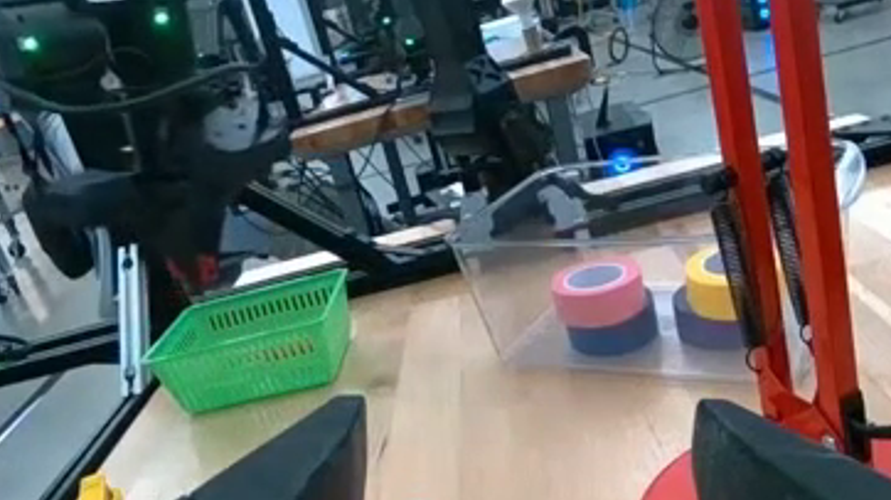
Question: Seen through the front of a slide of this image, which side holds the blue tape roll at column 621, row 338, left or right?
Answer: Right.

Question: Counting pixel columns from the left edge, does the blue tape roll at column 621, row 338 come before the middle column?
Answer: No.

